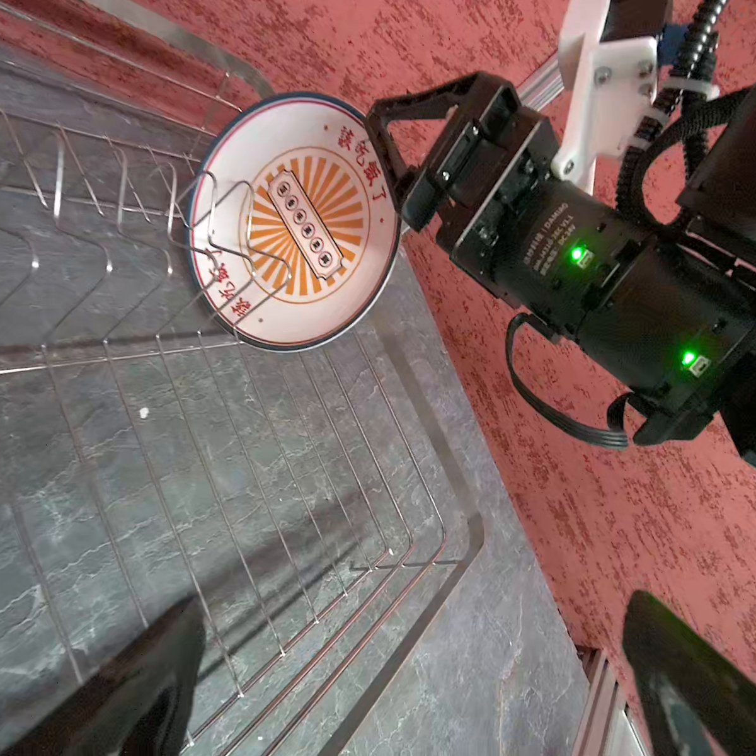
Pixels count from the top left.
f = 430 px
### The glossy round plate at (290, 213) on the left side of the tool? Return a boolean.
true

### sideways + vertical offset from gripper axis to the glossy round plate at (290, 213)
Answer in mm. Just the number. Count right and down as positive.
(-94, -44)

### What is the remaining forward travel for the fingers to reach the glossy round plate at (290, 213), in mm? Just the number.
282

